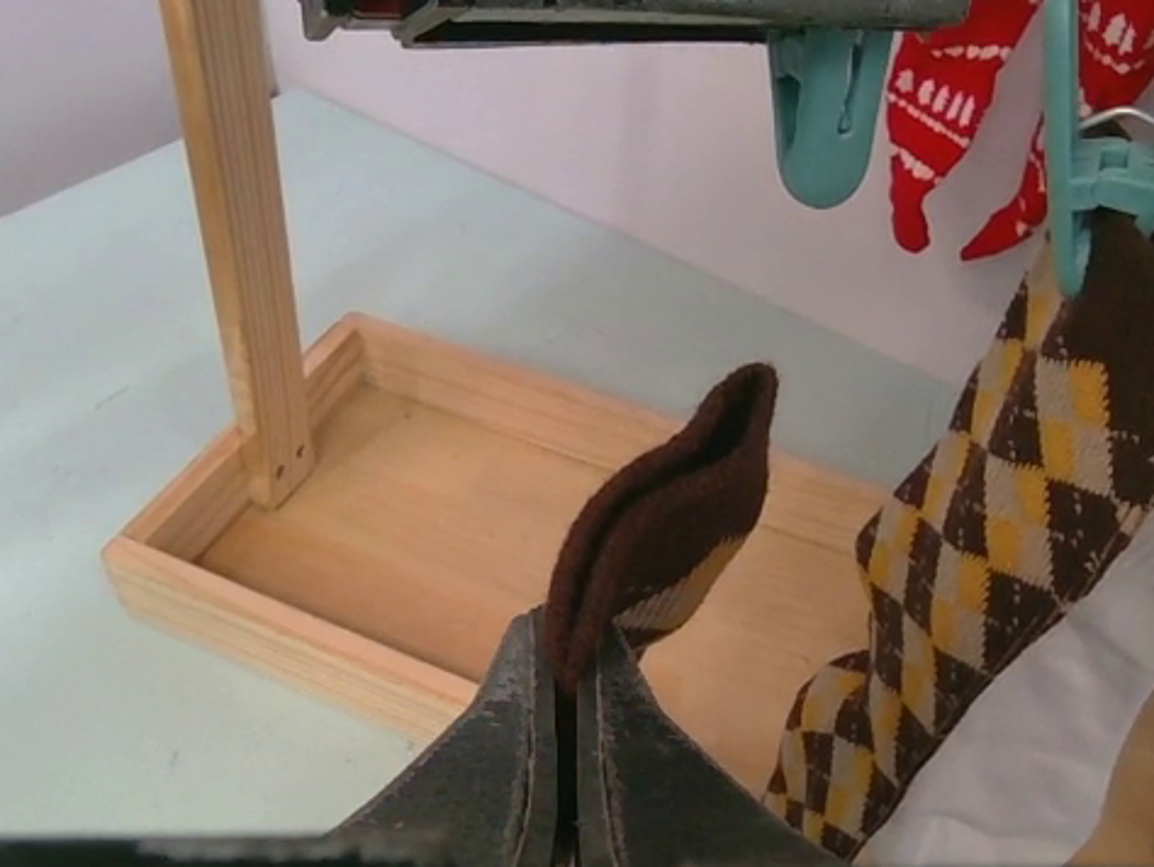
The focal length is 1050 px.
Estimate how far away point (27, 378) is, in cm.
69.6
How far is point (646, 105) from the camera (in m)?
0.773
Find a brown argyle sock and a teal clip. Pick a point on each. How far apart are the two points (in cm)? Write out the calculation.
Brown argyle sock: at (665, 519), depth ≈ 13.4 cm
Teal clip: at (831, 62), depth ≈ 16.4 cm
Offset in the image plane ≈ 7.7 cm
Depth offset = 16.4 − 13.4 = 3.0 cm
Straight-line distance = √(offset in the image plane² + depth offset²) = √(7.7² + 3.0²) = 8.3 cm
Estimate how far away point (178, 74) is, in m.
0.443
